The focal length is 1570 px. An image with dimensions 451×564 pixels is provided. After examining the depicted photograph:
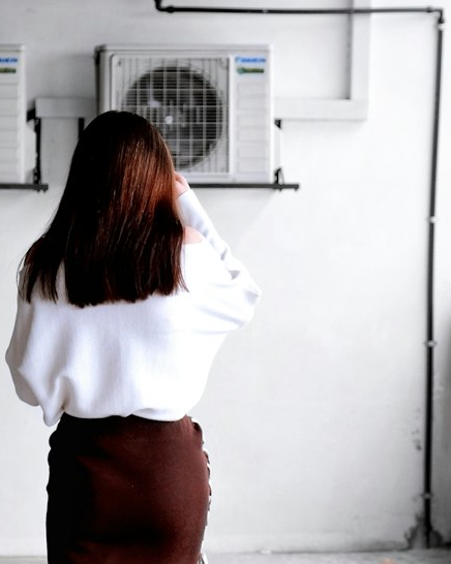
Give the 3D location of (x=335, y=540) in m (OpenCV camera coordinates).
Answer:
(0.49, 1.15, 7.01)

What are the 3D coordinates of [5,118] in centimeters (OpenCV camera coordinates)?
(-91, -68, 650)

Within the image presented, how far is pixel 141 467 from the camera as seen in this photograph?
2851mm

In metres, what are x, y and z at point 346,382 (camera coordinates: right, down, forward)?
(0.53, 0.45, 7.04)

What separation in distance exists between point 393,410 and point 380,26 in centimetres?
170

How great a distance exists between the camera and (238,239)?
695 centimetres

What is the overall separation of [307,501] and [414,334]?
884mm

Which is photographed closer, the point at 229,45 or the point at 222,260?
the point at 222,260

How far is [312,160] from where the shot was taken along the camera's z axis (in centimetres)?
699

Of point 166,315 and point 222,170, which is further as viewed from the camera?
point 222,170

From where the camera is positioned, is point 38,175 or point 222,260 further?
point 38,175

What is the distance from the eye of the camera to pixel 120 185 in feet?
9.48

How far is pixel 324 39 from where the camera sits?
22.9ft

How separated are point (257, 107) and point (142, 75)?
0.50 m

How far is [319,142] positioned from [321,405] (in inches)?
45.8

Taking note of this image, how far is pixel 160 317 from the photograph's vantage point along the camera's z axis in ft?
9.33

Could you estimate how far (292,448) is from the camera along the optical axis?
22.9 feet

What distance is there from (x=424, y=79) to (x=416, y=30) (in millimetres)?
215

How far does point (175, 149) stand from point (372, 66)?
1.07 m

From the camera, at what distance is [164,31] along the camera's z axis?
22.5 ft

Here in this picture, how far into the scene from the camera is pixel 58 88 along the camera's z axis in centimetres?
679
